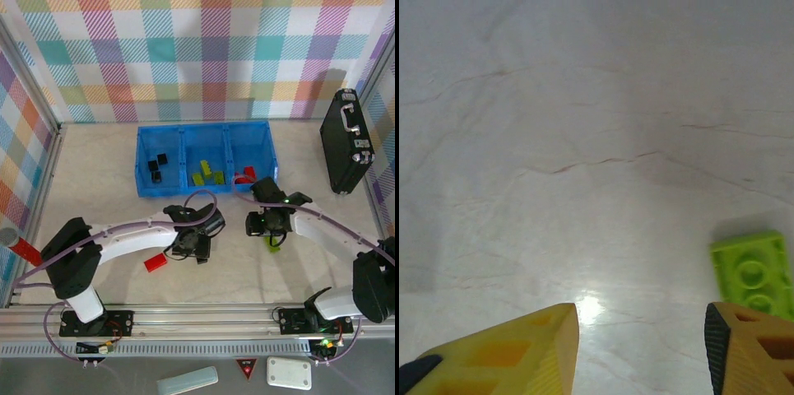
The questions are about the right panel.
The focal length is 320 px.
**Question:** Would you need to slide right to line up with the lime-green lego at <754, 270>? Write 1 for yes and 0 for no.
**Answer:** 1

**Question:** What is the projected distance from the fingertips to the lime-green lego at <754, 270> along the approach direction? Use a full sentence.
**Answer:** Counting only the direction the gripper points, the lime-green lego at <754, 270> is ahead of the jaw tips by 0.047 m.

